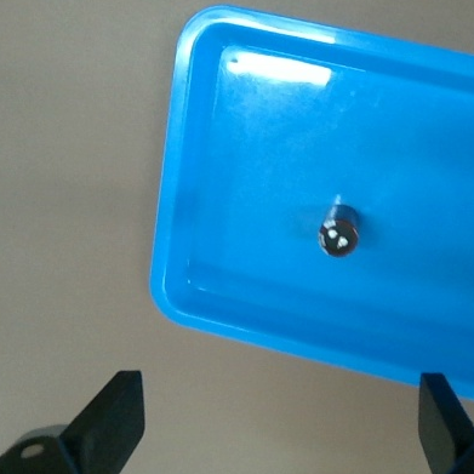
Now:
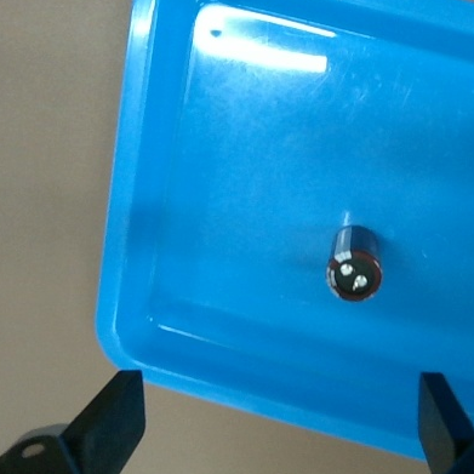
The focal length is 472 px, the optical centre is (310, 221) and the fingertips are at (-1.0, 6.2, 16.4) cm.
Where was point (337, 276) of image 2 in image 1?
[326, 238]
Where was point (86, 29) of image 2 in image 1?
[139, 66]
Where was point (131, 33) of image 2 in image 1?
[175, 69]
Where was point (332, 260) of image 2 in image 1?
[322, 227]
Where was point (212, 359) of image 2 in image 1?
[236, 309]
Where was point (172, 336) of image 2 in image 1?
[205, 294]
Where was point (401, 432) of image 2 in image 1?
[376, 359]
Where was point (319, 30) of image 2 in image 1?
[310, 63]
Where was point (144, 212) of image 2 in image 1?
[184, 199]
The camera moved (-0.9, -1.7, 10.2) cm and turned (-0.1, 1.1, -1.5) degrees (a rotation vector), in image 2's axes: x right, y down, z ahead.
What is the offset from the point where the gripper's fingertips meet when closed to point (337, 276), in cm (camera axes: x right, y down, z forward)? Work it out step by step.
In image 1: (326, 238)
Lens distortion: small
Corrected for the turn = (326, 238) rotated by (0.1, -1.1, 1.5) degrees = (316, 237)
Disparity in y = 237 - 276 = -39 px
Pixels from centre = 237 - 221 = 16 px
Depth = (focal length · move down - pixels from centre · move ahead) / disparity = (472 · (-1.7) - 16 · 10.2) / (-39) = (-802.4 - 163.2) / (-39) = -965.6 / (-39) = 24.8 cm
Right of the camera = (x - centre x) · depth / focal length = (337 - 310) · 24.8 / 472 = 1.4 cm
Down from the camera = (y - centre y) · depth / focal length = (276 - 221) · 24.8 / 472 = 2.9 cm
From the fingertips = (right, down, depth) - fingertips = (1.4, 2.9, 24.8) - (-1.0, 6.2, 16.4) = (2.4, -3.3, 8.4) cm
Would the fingertips close on that exact spot? no
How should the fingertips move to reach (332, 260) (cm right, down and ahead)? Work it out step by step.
In image 1: (322, 227)
Lens distortion: small
Corrected for the turn = (322, 227) rotated by (0.1, -1.1, 1.5) degrees = (313, 226)
Disparity in y = 226 - 260 = -34 px
Pixels from centre = 226 - 221 = 5 px
Depth = (focal length · move down - pixels from centre · move ahead) / disparity = (472 · (-1.7) - 5 · 10.2) / (-34) = (-802.4 - 51) / (-34) = -853.4 / (-34) = 25.1 cm
Right of the camera = (x - centre x) · depth / focal length = (332 - 310) · 25.1 / 472 = 1.2 cm
Down from the camera = (y - centre y) · depth / focal length = (260 - 221) · 25.1 / 472 = 2.1 cm
From the fingertips = (right, down, depth) - fingertips = (1.2, 2.1, 25.1) - (-1.0, 6.2, 16.4) = (2.2, -4.1, 8.7) cm
Would the fingertips close on that exact spot? no
